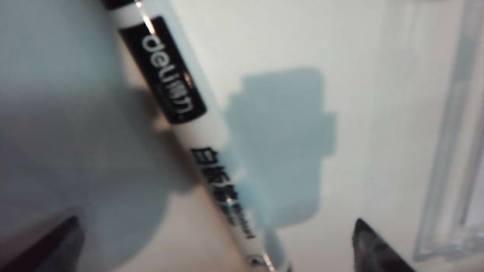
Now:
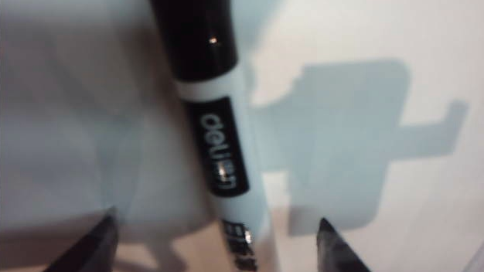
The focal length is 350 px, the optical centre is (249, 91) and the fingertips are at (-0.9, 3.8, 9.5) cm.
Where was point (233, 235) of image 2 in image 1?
[205, 162]
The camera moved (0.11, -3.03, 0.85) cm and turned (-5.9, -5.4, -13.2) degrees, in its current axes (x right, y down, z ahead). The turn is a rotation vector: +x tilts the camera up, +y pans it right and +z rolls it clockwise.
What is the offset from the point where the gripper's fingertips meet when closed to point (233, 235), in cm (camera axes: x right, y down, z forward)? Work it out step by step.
In image 1: (205, 162)
Lens distortion: small
Corrected for the turn = (205, 162) rotated by (5.9, 5.4, 13.2) degrees = (228, 117)
Disparity in y = 117 − 235 = -118 px
Pixels from centre = 117 − 91 = 26 px
Depth = (focal length × move down − pixels from centre × move ahead) ÷ disparity = (350 × (-3.03) − 26 × 0.85) ÷ (-118) = (-1060.5 − 22.1) ÷ (-118) = -1082.6 ÷ (-118) = 9.2 cm
Right of the camera = (x − centre x) × depth ÷ focal length = (233 − 249) × 9.2 ÷ 350 = -0.4 cm
Down from the camera = (y − centre y) × depth ÷ focal length = (235 − 91) × 9.2 ÷ 350 = 3.8 cm
From the fingertips = (right, down, depth) − fingertips = (-0.4, 3.8, 9.2) − (-0.9, 3.8, 9.5) = (0.5, 0.0, -0.3) cm
Between the fingers? yes
